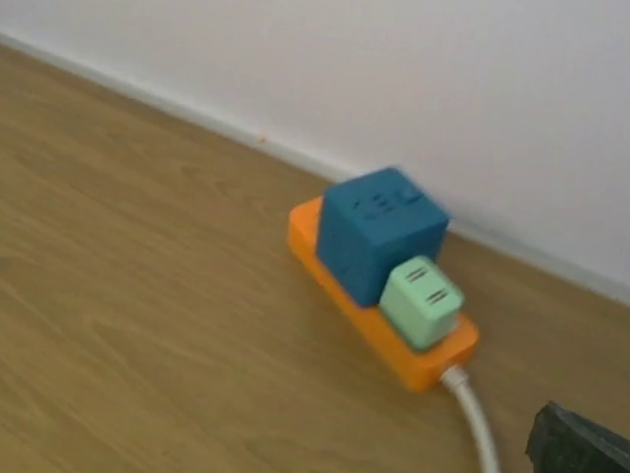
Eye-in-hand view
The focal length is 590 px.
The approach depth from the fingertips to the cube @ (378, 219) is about 25 cm.
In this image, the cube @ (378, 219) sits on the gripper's right.
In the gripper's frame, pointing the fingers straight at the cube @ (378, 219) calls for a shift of 7 cm to the right and 7 cm down.
